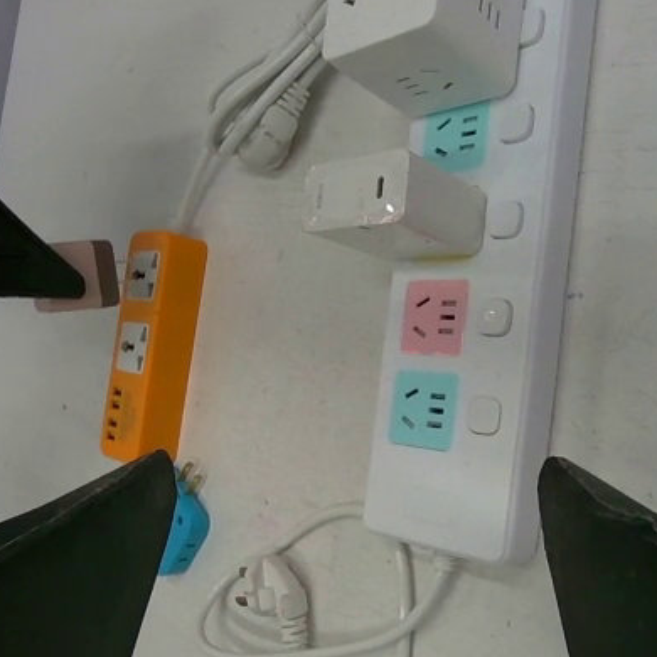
1. Putting the orange power strip at column 167, row 261 and the plug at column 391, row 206 in a lunchbox without changing their sideways order in the image, on which side does the orange power strip at column 167, row 261 end up: left or right?
left
2. To move the view from the plug over to the orange power strip at column 167, row 261, should the camera pan left or right?
left
3. For which would a laser rangefinder at the camera measure a shorter light flight time: the plug or the orange power strip at column 167, row 261?
the plug
